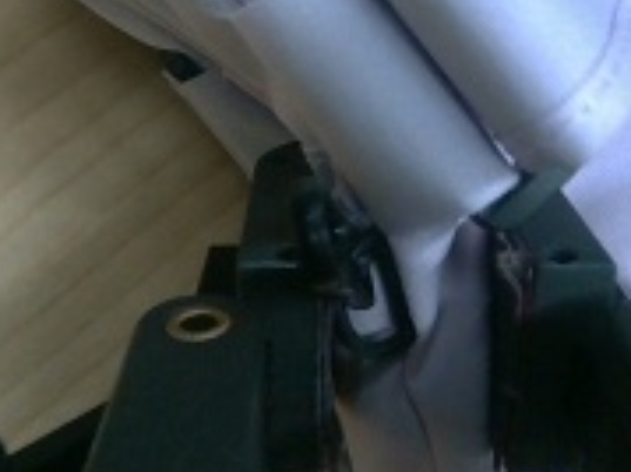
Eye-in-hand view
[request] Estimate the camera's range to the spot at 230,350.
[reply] 7.0 cm
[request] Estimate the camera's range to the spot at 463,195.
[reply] 8.1 cm
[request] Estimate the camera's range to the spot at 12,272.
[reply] 11.5 cm
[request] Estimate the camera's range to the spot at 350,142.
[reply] 8.3 cm
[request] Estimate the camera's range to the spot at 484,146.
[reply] 8.1 cm
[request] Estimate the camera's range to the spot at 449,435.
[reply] 9.0 cm
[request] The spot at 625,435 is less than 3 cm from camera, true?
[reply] No
